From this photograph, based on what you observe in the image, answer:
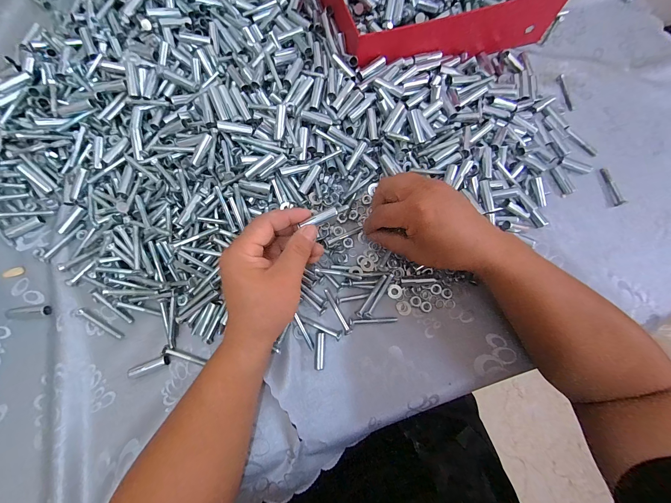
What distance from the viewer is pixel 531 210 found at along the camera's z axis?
358 mm

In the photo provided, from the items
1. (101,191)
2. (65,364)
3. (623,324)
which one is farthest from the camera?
(101,191)

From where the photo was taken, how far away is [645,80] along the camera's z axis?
424 millimetres

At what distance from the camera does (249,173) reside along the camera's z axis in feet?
1.101

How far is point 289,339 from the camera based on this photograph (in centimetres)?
32.5

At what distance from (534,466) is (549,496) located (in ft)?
0.290

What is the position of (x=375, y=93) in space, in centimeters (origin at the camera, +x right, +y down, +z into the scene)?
(4.9, -19.4, 35.4)

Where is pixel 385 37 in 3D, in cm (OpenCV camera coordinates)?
(6.1, -26.2, 35.2)

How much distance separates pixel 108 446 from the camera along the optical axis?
294 millimetres

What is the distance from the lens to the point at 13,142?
0.361 m

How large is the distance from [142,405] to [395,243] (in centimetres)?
31.8

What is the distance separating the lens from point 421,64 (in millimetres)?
383

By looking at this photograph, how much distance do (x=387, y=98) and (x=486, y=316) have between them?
11.29 inches

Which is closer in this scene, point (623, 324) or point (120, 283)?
point (623, 324)

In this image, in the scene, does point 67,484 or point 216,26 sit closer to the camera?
point 67,484

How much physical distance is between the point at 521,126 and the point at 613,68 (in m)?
0.202

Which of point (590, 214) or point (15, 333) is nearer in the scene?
point (15, 333)

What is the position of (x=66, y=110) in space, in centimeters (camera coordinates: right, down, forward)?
(-32.5, -17.1, 34.9)

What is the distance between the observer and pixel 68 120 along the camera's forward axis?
1.151 ft

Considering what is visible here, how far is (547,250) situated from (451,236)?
18.4 centimetres

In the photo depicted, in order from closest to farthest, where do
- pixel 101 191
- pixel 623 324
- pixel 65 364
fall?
pixel 623 324, pixel 65 364, pixel 101 191

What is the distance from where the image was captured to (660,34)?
1.452 ft

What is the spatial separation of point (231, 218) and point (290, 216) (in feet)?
0.346
